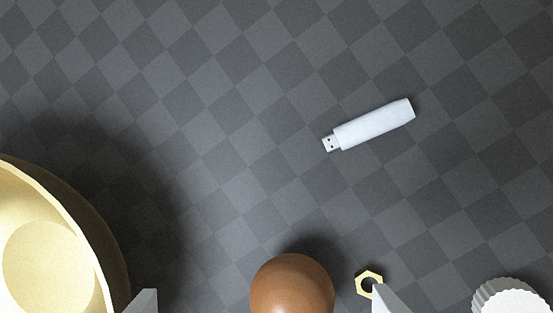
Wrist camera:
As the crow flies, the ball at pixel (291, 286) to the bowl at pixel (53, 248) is 14.7 cm.
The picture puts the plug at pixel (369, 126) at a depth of 17.7 cm.
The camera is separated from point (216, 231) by 20.5 cm.
